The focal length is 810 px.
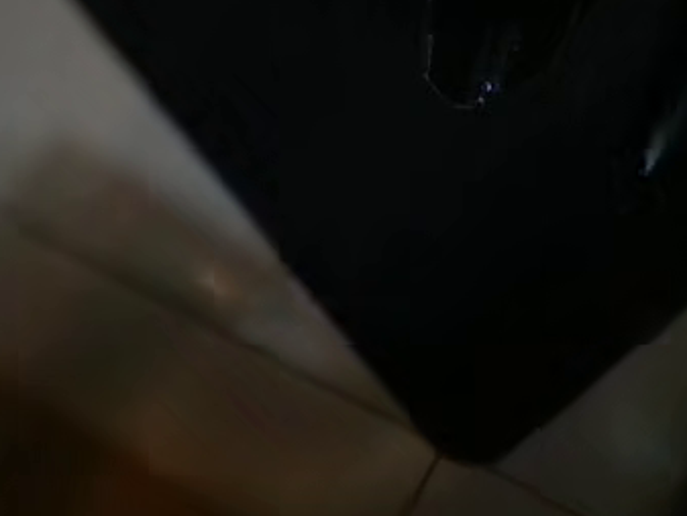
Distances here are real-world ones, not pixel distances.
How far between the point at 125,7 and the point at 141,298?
0.726 ft

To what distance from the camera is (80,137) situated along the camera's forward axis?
2.024 feet

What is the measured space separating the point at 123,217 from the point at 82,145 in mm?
61

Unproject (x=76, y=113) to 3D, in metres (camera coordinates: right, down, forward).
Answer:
(-0.199, -0.110, 0.614)

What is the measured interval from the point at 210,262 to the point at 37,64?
19.5 cm

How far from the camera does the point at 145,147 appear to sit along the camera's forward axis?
619 mm

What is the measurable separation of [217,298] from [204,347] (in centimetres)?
4.0

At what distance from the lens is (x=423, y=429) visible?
66.6cm

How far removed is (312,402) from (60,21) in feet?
1.149

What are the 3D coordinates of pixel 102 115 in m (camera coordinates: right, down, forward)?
(-0.180, -0.109, 0.614)

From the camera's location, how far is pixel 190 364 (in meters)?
0.651

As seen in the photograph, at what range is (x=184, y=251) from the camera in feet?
2.079

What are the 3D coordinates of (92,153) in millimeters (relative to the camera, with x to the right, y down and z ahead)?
(-188, -80, 619)

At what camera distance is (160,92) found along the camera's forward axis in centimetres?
61.0

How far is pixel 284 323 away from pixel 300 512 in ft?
0.526

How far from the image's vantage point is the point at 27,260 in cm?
63.3

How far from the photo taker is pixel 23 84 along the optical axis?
61.0 centimetres

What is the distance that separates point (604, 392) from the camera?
2.174 feet
